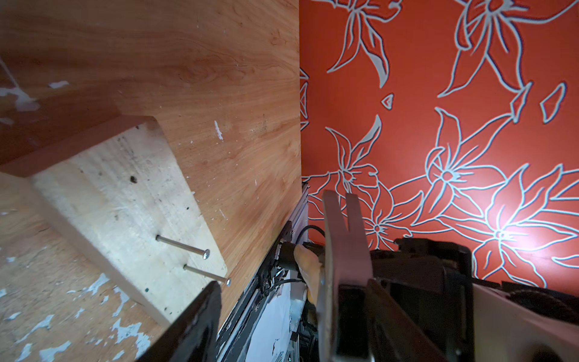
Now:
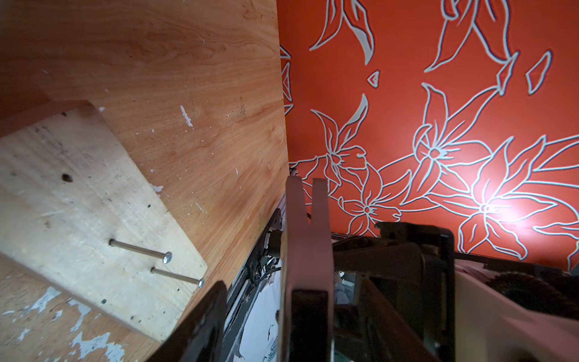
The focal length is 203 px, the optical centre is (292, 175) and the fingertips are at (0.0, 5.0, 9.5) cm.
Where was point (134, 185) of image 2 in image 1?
[178, 189]
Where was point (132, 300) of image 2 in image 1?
[167, 293]
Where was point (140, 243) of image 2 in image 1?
[178, 241]
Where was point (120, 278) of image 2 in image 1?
[160, 271]
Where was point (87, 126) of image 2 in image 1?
[151, 138]
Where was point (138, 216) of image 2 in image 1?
[179, 217]
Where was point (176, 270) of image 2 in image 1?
[203, 269]
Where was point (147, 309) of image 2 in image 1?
[177, 302]
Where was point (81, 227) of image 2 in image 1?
[138, 221]
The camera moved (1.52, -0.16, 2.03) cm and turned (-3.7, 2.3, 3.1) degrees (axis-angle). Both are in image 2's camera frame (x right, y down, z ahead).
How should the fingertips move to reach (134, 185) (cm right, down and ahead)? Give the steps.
Match in image 1: (178, 189)
Lens distortion: small
Corrected for the turn = (178, 189) rotated by (3.7, -2.3, -3.1) degrees = (168, 183)
Parallax in x = 168 - 134 = 34 px
Pixels from centre = 168 - 292 = -124 px
Depth = (focal length * move right - pixels from centre * move ahead) / parallax = (203 * 1.52 - (-124) * 2.03) / 34 = (308.56 - (-251.72)) / 34 = 560.28 / 34 = 16.5 cm
Right of the camera = (x - centre x) * depth / focal length = (134 - 292) * 16.5 / 203 = -12.8 cm
Down from the camera = (y - centre y) * depth / focal length = (185 - 175) * 16.5 / 203 = 0.8 cm
From the fingertips = (right, down, depth) - fingertips = (-12.8, 0.8, 16.5) - (0.0, 5.0, 9.5) = (-12.8, -4.2, 7.0) cm
Between the fingers? no
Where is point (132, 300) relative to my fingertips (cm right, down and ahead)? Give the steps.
Match in image 1: (167, 293)
Lens distortion: small
Corrected for the turn = (167, 293) rotated by (3.7, -2.3, -3.1) degrees = (166, 285)
Parallax in x = 166 - 132 = 34 px
Pixels from centre = 166 - 292 = -126 px
Depth = (focal length * move right - pixels from centre * move ahead) / parallax = (203 * 1.52 - (-126) * 2.03) / 34 = (308.56 - (-255.78)) / 34 = 564.34 / 34 = 16.6 cm
Right of the camera ≈ -13.2 cm
Down from the camera ≈ 9.7 cm
From the fingertips = (right, down, depth) - fingertips = (-13.2, 9.7, 16.6) - (0.0, 5.0, 9.5) = (-13.2, 4.7, 7.1) cm
Between the fingers? no
